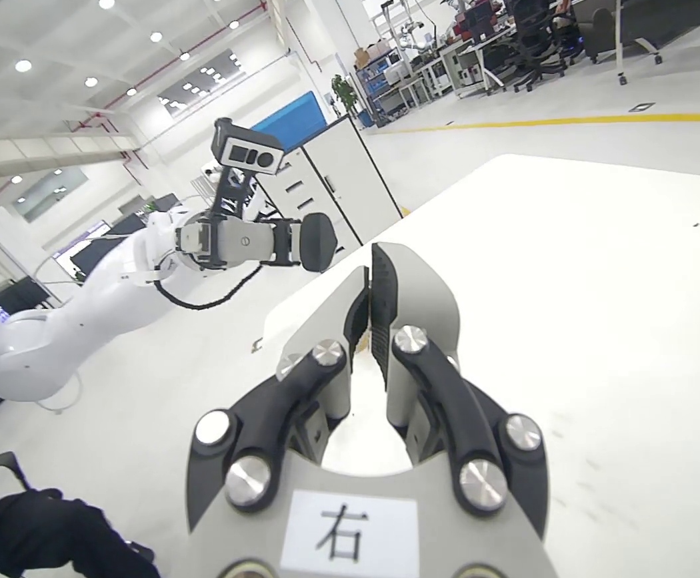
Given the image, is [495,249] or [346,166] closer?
[495,249]

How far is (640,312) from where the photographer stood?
246mm

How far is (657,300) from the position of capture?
0.799ft

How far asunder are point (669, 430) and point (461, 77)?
532.9 cm

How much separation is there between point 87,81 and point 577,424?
619.6 cm

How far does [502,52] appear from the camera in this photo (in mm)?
3391

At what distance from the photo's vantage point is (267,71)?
5103 mm

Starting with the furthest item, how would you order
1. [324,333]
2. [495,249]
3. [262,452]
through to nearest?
[495,249] → [324,333] → [262,452]

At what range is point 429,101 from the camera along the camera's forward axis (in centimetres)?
548.1

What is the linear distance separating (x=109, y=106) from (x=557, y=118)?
6378 mm

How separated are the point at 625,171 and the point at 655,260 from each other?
17.3 cm

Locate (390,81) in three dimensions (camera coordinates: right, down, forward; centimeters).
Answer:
(69.0, -359.9, 515.1)

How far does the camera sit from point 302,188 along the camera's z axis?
208.8 cm

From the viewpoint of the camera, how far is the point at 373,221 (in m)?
2.23

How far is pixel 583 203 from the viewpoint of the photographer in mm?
373

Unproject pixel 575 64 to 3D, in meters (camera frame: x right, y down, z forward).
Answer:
(2.352, -2.320, 2.984)

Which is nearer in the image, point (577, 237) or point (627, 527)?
point (627, 527)

